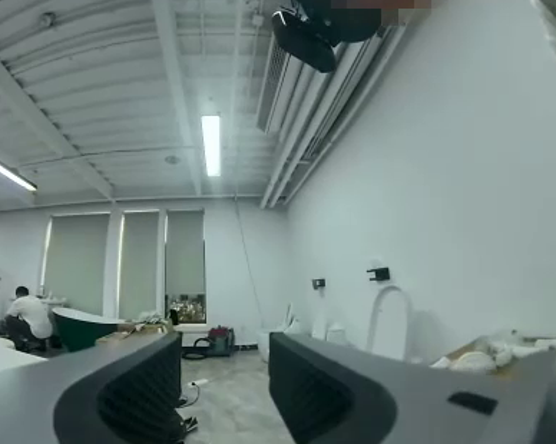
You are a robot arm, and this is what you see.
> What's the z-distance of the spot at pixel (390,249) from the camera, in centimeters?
169.1 centimeters.
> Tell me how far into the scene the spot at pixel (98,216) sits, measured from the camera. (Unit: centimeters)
325.1 centimeters.
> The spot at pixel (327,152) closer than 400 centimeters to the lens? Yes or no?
Yes.
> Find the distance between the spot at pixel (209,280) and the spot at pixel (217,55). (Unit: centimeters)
313.9 centimeters.
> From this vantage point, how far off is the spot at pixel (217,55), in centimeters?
153.7 centimeters.
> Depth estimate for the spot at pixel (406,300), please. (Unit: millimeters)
1255 millimeters.
